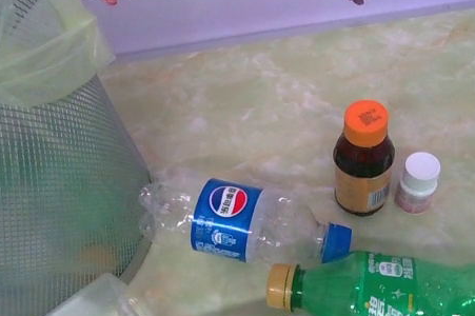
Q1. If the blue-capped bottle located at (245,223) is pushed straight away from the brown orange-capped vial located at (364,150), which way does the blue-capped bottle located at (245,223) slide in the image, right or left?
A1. left

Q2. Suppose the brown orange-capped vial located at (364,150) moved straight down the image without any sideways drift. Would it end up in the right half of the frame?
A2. yes

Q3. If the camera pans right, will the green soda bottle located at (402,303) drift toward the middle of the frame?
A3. yes

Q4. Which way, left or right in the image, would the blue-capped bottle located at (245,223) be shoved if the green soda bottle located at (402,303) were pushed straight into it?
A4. left

